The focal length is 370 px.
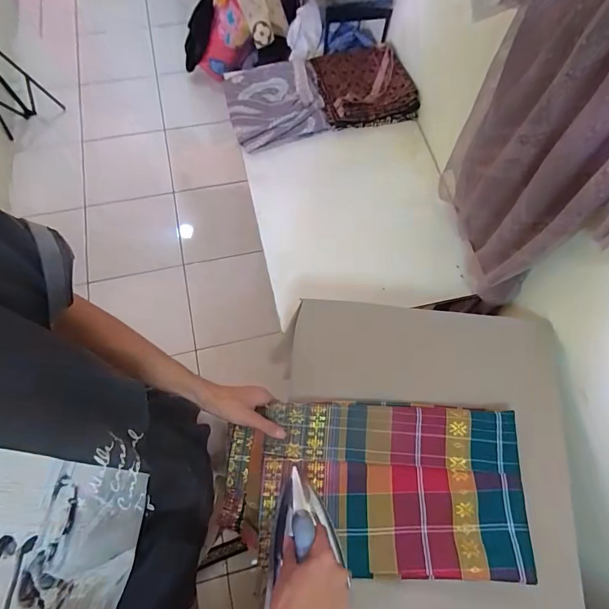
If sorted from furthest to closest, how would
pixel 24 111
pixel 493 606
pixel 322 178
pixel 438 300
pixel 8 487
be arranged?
pixel 24 111 → pixel 322 178 → pixel 438 300 → pixel 493 606 → pixel 8 487

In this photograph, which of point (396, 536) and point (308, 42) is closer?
point (396, 536)

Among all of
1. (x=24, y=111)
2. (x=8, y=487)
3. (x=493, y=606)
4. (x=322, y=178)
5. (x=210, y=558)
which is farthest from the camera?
(x=24, y=111)

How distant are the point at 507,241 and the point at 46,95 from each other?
2.30 meters

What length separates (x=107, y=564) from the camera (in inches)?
13.74

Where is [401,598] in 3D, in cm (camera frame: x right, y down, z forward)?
(14.6, 44.0, 52.8)

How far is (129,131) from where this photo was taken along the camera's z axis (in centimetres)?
210.6

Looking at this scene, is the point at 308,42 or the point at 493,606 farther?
the point at 308,42

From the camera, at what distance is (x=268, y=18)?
69.91 inches

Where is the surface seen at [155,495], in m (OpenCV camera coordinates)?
(-0.180, 0.235, 0.454)

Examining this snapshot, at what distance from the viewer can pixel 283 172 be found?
1.02 metres

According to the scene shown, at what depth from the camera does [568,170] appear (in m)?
0.54

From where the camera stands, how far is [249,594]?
48.12 inches

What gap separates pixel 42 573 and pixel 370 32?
1410 mm

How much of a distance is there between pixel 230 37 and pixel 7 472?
7.346 feet

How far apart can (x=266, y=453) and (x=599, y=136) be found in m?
0.64

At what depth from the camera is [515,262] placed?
0.67 m

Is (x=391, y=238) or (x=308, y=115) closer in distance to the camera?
(x=391, y=238)

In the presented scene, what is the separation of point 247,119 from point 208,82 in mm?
1367

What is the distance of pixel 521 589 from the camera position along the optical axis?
50.8 centimetres

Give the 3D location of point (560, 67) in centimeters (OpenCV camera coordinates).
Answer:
(36.0, -32.8, 52.2)

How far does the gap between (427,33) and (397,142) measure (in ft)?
0.94

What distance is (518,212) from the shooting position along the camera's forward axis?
25.83 inches
